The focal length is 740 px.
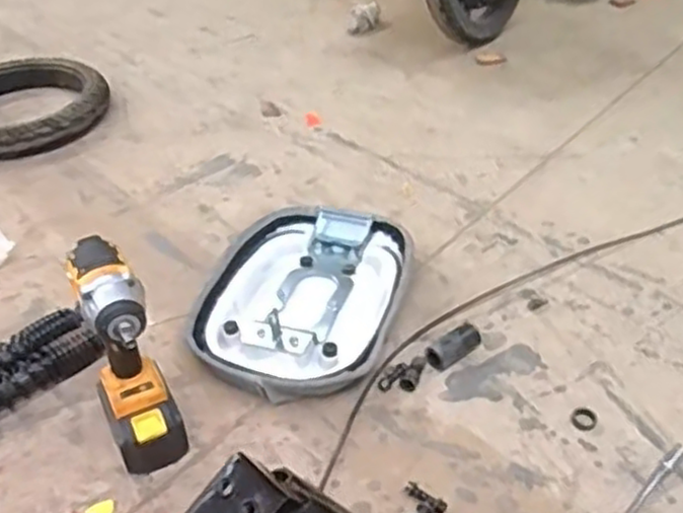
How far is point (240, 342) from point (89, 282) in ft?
1.017

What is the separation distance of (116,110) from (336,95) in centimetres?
48.4

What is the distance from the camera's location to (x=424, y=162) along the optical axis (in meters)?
1.410

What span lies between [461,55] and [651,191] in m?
0.641

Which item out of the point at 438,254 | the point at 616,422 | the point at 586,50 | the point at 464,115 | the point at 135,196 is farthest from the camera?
the point at 586,50

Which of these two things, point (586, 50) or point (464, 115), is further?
point (586, 50)

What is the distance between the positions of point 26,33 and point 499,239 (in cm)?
148.1

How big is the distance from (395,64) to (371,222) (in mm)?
687

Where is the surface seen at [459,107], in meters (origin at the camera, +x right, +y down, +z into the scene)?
(0.242, -0.305, 1.557)

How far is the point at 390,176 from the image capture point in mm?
1366

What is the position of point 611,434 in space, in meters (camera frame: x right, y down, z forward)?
(0.321, 0.212, 0.887)

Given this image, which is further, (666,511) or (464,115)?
(464,115)

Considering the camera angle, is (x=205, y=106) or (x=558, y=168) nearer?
(x=558, y=168)

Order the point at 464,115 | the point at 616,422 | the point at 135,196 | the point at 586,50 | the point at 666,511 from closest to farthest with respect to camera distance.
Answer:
1. the point at 666,511
2. the point at 616,422
3. the point at 135,196
4. the point at 464,115
5. the point at 586,50

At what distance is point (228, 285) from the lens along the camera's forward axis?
3.538 feet

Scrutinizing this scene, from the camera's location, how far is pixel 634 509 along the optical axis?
0.804m

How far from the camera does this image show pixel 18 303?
110.4cm

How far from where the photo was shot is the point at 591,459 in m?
0.859

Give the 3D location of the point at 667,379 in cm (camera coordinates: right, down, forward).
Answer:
(41.2, 15.7, 95.0)

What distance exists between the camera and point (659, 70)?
5.424 ft

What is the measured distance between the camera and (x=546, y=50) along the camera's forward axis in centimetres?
176.4

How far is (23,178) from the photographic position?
1402mm

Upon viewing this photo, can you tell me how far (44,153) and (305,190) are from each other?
54.4cm
